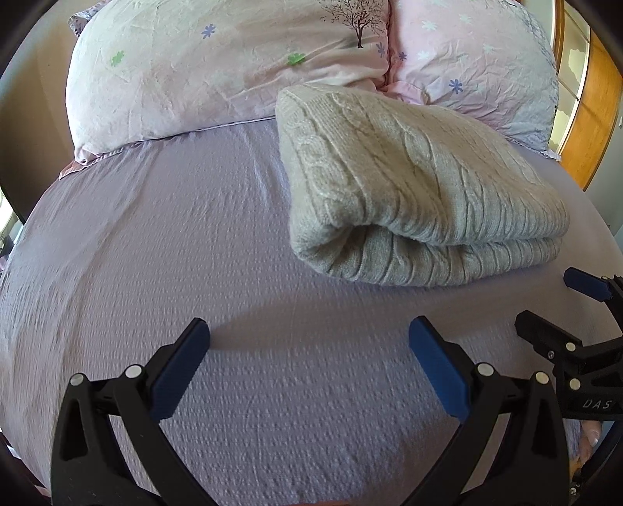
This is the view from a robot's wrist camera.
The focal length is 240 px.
is there a lilac textured bedsheet here
Return JSON.
=> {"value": true}
Which one's nearer, the surface at <195, 184> or the surface at <410, 121>? Return JSON.
=> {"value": "surface at <410, 121>"}
Could you estimate how far the surface at <196, 124> is from the camera? [cm] Return JSON.
=> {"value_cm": 25.3}
